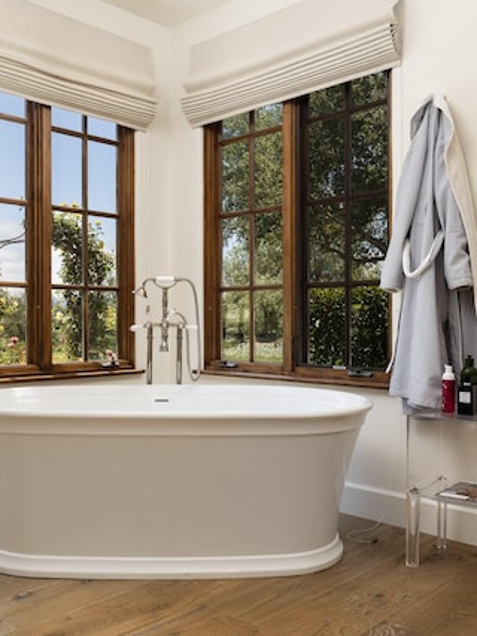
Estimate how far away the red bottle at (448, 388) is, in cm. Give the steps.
Edges: (448, 364), (449, 414)
Physical size ≈ 19.3 cm
Apparent size = √((449 − 448)² + (414 − 364)²) = 50 px
Focal length ≈ 690 px
Distance from the camera = focal length × physical size / apparent size = 690 × 19.3 / 50 = 266.3 cm
